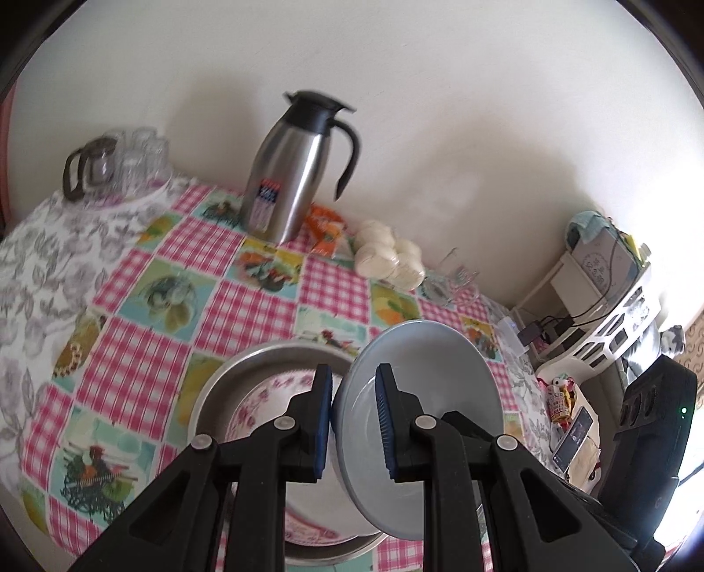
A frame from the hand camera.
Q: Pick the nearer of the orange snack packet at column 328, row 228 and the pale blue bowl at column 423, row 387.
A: the pale blue bowl
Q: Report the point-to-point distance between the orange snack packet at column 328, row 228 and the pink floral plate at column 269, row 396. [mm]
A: approximately 353mm
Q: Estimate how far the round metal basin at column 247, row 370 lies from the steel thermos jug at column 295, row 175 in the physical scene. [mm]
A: approximately 309mm
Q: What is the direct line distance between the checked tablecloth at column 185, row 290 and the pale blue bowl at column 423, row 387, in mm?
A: approximately 337mm
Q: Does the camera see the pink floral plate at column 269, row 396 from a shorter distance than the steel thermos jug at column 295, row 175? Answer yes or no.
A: yes
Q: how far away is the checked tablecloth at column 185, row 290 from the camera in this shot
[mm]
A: approximately 330mm
